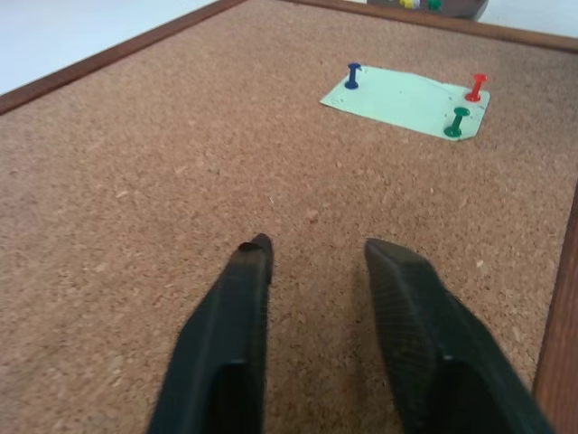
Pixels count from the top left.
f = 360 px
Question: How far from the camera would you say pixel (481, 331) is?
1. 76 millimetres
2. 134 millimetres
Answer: 1.

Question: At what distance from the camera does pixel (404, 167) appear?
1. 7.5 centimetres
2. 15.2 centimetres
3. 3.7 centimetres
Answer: 2.

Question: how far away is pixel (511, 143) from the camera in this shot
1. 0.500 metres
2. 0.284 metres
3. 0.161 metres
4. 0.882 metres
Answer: 3.

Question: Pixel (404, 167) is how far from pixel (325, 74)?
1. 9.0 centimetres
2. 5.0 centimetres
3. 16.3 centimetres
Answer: 1.

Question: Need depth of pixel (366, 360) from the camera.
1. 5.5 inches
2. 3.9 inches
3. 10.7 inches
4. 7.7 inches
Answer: 2.

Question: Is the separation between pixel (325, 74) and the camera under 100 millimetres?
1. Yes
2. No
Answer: 2.

